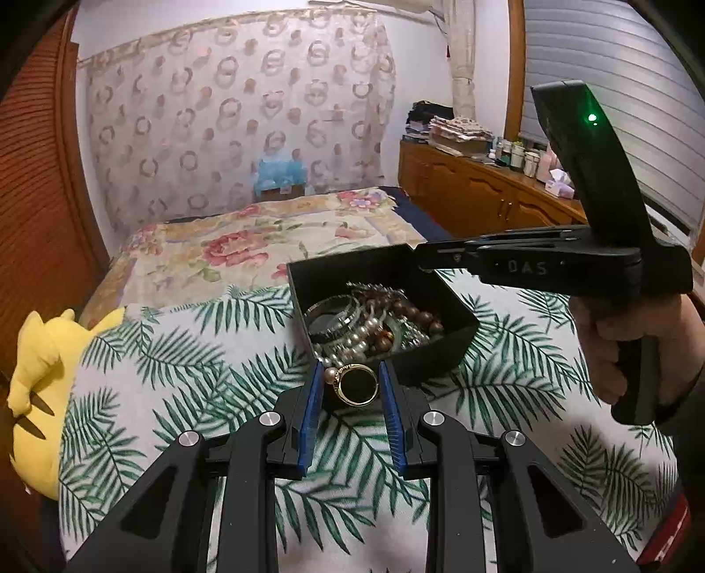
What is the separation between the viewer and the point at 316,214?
118.3 centimetres

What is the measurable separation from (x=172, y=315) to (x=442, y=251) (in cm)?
29.6

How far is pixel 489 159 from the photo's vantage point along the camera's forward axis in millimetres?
1382

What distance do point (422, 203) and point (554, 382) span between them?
194.4 centimetres

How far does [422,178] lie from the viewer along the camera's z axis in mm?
1846

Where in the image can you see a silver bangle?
[330, 313]

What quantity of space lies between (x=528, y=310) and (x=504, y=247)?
0.772 ft

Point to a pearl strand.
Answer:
(357, 340)

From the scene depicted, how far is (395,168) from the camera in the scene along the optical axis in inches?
82.25

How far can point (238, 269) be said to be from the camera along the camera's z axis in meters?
0.85

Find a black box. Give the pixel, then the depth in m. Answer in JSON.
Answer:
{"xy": [440, 348], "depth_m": 0.192}

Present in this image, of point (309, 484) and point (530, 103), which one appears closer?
point (309, 484)

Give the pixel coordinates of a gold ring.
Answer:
(355, 385)

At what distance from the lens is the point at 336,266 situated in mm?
266

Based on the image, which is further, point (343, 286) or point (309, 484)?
point (343, 286)

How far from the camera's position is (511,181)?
1.15 m

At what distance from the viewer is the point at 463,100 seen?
1.49m

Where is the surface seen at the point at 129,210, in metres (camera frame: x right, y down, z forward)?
(-1.677, -0.678, 1.440)

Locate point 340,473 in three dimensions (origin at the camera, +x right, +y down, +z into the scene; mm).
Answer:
(-8, 121, 161)

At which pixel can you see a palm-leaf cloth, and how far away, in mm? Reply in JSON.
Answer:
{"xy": [176, 366], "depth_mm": 219}

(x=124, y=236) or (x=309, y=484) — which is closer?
(x=309, y=484)

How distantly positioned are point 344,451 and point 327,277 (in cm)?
16.3

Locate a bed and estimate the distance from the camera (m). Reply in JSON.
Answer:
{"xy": [246, 247], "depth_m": 0.967}
